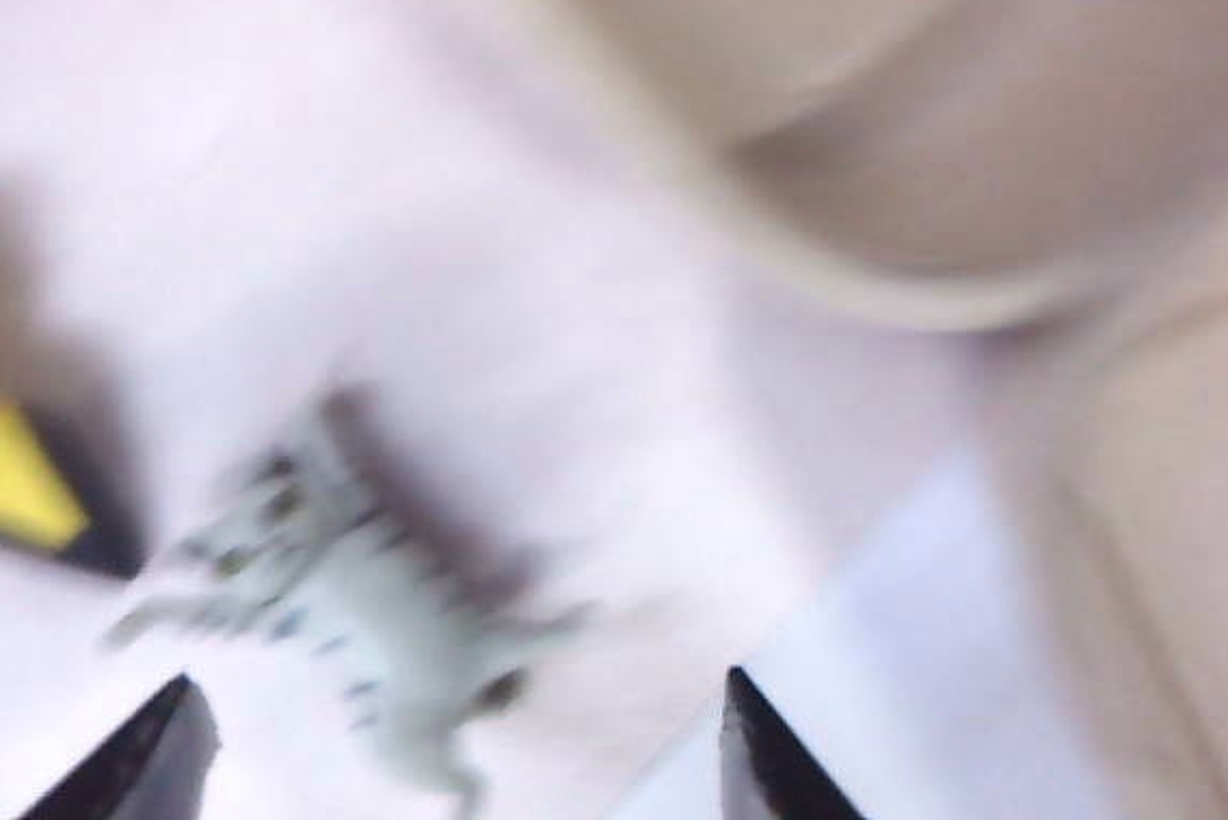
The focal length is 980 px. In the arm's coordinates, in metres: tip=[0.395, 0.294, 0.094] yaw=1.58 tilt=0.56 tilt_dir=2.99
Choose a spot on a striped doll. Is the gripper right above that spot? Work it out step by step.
Striped doll: pixel (368, 613)
Going straight down, the gripper lands at: (475, 535)
Offset right in the image ≈ -0.016 m
Offset up in the image ≈ -0.012 m
Image right, in the arm's axes = (cos(yaw), sin(yaw)) = (cos(1.58), sin(1.58)) = (-0.009, 1.000)
Image up, in the arm's axes = (-sin(yaw), cos(yaw)) = (-1.000, -0.009)
Move = offset right × image right + offset up × image up = -0.016 × (-0.009, 1.000) + (-0.012) × (-1.000, -0.009) = (0.012, -0.016) m
Goal = tip + move = (0.395, 0.294) + (0.012, -0.016) = (0.407, 0.278) m
Length of the move = √(0.012² + (-0.016)²) = 0.02000 m
Lined up (within 0.02 m)? 0.02000 ≥ 0.02, so no
